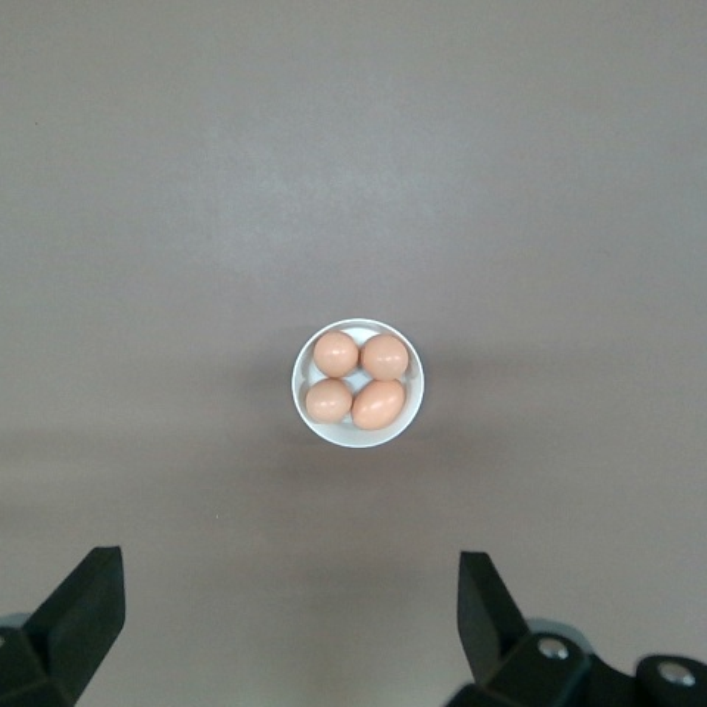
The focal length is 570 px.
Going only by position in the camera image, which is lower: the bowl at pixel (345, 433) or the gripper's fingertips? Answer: The gripper's fingertips
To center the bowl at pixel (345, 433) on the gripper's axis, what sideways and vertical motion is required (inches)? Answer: 1.0 in to the right / 2.2 in down
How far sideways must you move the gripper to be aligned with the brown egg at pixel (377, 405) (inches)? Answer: 2.1 in to the right
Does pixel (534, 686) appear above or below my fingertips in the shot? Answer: Below
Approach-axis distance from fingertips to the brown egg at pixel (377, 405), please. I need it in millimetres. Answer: Approximately 347 mm
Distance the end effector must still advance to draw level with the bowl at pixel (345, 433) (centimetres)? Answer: Approximately 36.7 cm
